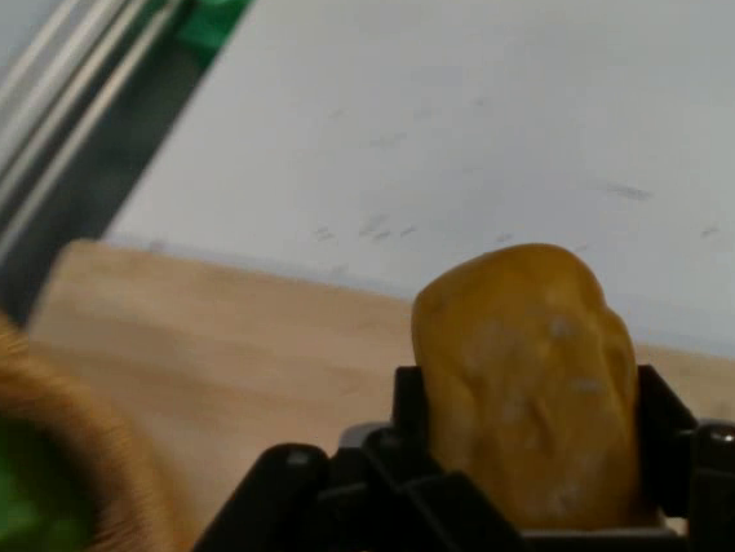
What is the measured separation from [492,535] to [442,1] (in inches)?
20.10

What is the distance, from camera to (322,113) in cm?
52.9

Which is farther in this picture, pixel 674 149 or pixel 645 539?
pixel 674 149

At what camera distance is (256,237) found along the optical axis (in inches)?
19.44

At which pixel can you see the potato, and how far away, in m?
(528, 383), 0.156 m

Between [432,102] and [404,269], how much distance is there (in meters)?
0.12

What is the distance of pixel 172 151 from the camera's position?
1.784ft

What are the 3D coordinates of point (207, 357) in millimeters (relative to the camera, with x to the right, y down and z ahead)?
(-90, 46, 443)

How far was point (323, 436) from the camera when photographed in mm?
407

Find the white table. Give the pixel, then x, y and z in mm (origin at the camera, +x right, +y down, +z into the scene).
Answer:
[483, 118], at (74, -101, 496)

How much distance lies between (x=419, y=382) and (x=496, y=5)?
1.423ft

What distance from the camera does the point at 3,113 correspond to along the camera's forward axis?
2.032 ft

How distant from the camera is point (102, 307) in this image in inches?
18.64

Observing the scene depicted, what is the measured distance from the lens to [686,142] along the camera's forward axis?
45.4 cm

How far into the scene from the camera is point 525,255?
0.17m

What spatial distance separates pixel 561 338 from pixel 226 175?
396 mm

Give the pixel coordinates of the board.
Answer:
(225, 338)

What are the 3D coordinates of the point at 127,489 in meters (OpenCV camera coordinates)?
(-0.112, 0.100, 0.370)

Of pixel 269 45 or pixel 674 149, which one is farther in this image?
pixel 269 45

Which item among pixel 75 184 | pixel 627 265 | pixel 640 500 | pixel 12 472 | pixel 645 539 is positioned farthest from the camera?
pixel 75 184
